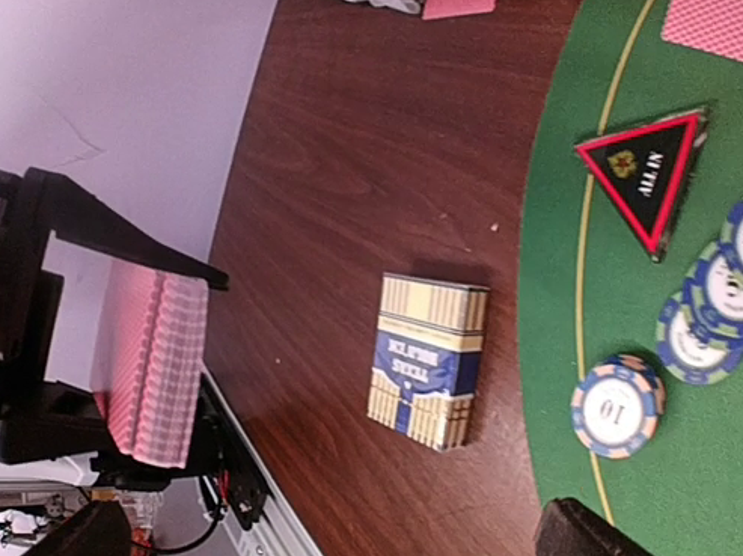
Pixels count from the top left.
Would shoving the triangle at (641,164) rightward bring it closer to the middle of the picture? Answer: no
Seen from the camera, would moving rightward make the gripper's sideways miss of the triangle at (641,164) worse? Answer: no
